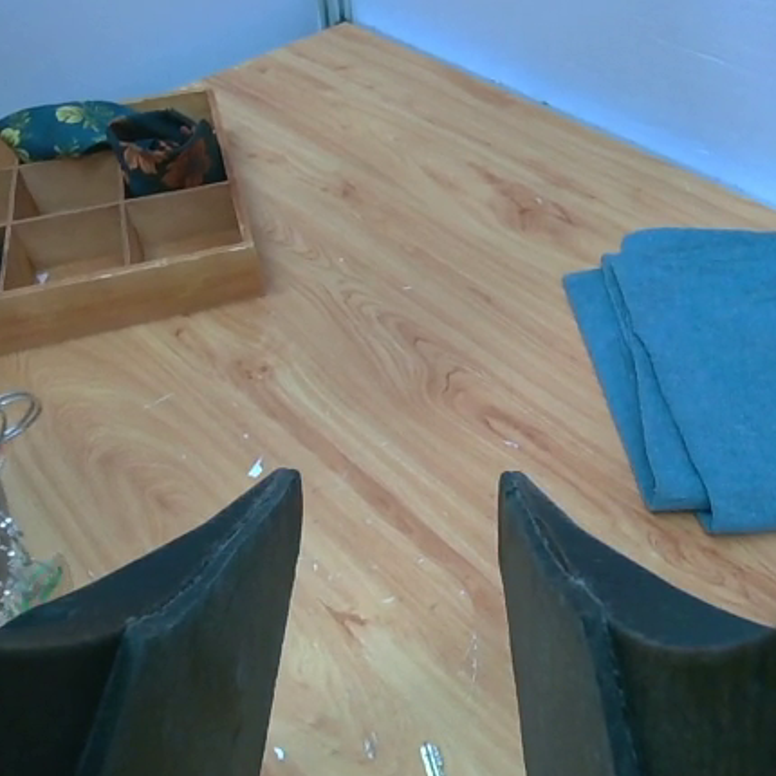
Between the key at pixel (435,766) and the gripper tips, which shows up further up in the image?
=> The gripper tips.
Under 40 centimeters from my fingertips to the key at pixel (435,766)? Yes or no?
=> Yes.
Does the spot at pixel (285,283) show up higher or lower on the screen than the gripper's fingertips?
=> Higher.
